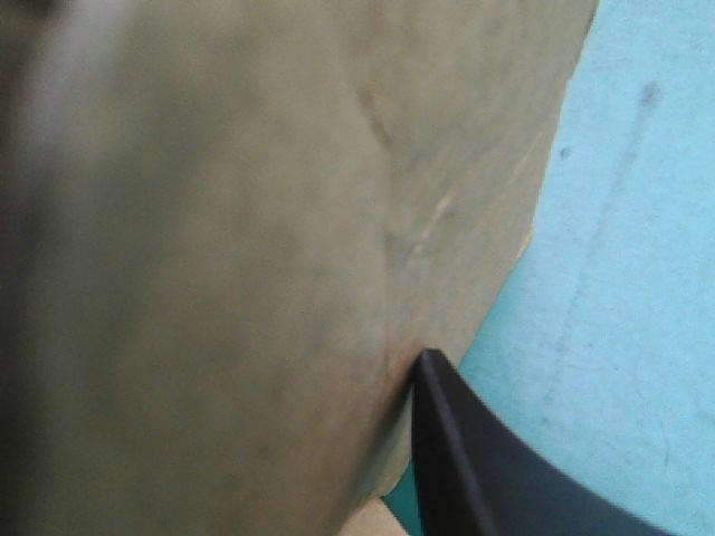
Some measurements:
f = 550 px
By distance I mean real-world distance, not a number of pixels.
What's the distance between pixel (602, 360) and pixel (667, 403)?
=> 0.8 in.
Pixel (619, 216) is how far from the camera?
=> 7.5 in.
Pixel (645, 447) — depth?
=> 6.5 in.
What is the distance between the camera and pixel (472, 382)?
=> 7.1 in.
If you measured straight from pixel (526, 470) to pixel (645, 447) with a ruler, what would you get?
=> 4.6 in.
